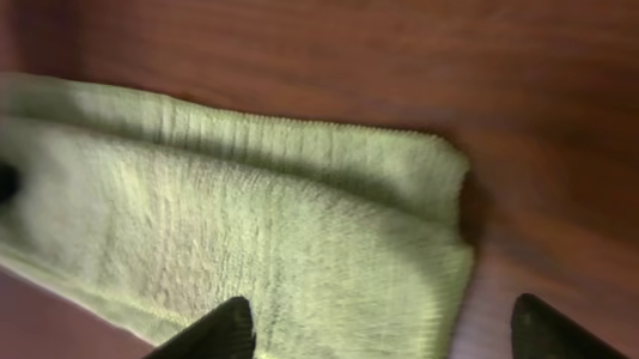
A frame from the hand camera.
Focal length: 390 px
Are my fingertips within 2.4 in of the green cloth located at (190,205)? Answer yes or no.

no

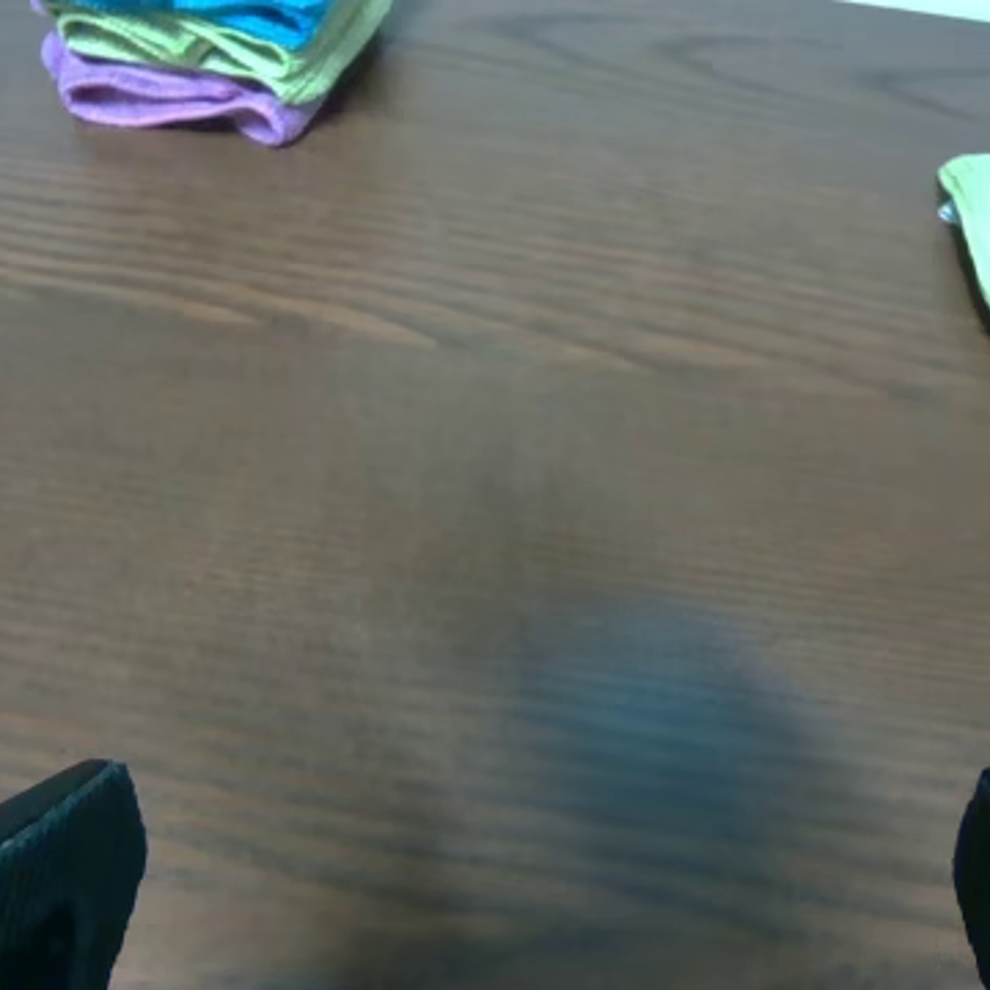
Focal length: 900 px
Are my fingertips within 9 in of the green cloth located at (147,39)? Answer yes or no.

no

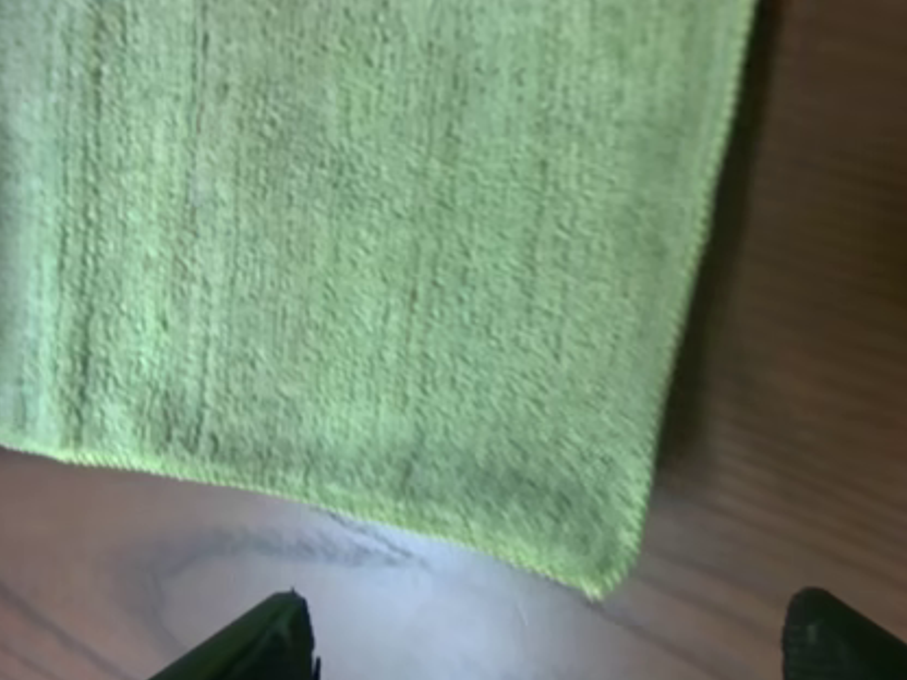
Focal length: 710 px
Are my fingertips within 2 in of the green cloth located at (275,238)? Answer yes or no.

no

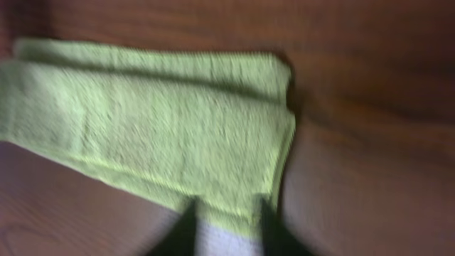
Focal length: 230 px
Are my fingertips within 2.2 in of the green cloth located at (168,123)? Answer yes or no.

no

